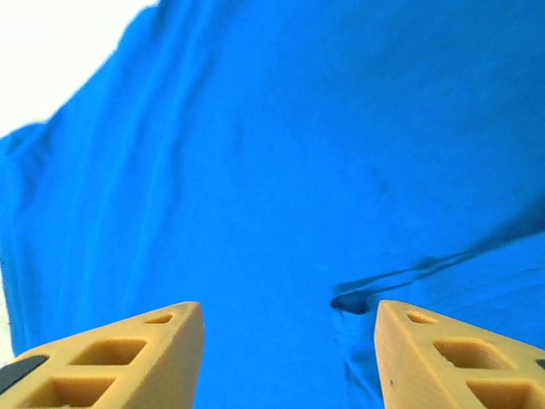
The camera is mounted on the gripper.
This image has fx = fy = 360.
How far must the jaws travel forward to reach the level of the small pucker at 356,300? -> 3in
Gripper needs to go left or right to reach the small pucker at 356,300? -> right
